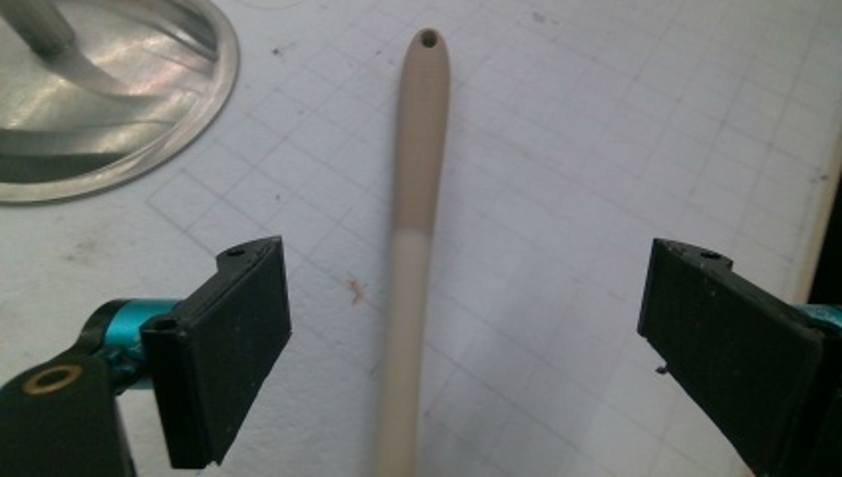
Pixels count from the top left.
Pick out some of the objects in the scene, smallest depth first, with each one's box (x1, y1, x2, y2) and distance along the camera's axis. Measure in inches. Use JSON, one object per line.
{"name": "beige utensil handle", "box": [373, 30, 449, 477], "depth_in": 7.8}
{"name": "round metal stand base", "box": [0, 0, 238, 203], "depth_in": 7.9}

